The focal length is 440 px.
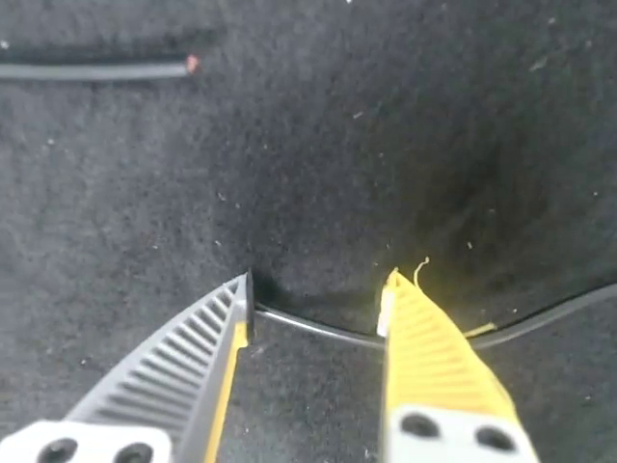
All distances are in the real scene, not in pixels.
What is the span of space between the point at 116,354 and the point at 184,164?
0.07 m

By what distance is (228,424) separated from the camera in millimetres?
145

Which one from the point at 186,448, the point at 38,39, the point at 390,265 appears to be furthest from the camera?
the point at 390,265

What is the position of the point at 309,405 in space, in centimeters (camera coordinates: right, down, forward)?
(0.4, 5.8, 14.1)

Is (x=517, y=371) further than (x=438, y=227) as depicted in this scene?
Yes

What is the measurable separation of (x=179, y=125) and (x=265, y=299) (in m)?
0.05

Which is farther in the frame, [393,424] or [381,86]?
[381,86]

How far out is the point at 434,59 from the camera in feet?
0.32

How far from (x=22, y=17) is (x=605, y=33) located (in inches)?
4.98

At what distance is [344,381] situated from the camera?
136mm

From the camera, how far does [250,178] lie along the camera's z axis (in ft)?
0.35

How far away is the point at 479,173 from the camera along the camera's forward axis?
0.11m

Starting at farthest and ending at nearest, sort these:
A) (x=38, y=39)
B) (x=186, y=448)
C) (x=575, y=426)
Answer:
(x=575, y=426) > (x=38, y=39) > (x=186, y=448)

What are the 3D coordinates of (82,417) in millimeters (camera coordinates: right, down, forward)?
(-38, 34, 78)

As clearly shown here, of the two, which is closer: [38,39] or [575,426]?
[38,39]

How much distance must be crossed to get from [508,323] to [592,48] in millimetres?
75

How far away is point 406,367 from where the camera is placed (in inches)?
3.55

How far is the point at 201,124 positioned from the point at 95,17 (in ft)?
0.10

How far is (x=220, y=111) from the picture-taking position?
3.96 inches

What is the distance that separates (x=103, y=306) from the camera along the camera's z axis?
12.5 centimetres

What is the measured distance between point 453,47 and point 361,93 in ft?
0.07

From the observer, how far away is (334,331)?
128 mm

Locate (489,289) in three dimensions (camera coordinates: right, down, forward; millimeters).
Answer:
(54, 18, 123)
